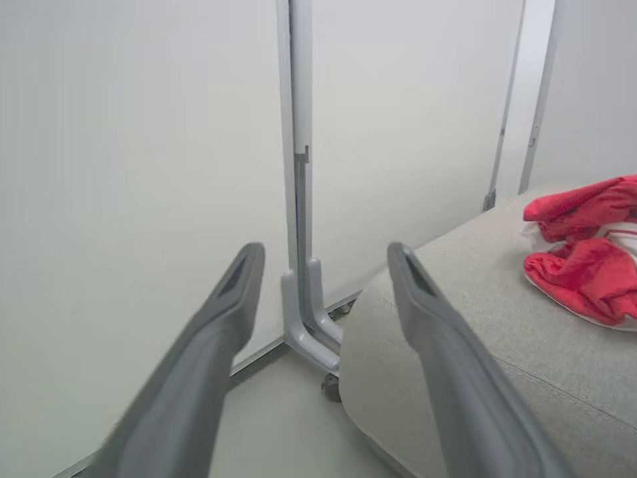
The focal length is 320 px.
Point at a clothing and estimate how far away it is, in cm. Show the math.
Location: (614, 266)
Endpoints: (604, 181), (620, 329)
Size in pixels = √((620 − 604)² + (329 − 181)²) = 149 px
Physical size ≈ 16.4 cm
Distance from the camera = focal length × physical size / size in pixels = 320 × 16.4 / 149 = 35.2 cm
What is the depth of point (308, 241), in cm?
74.0
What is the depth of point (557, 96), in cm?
128.0
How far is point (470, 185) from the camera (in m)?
1.339
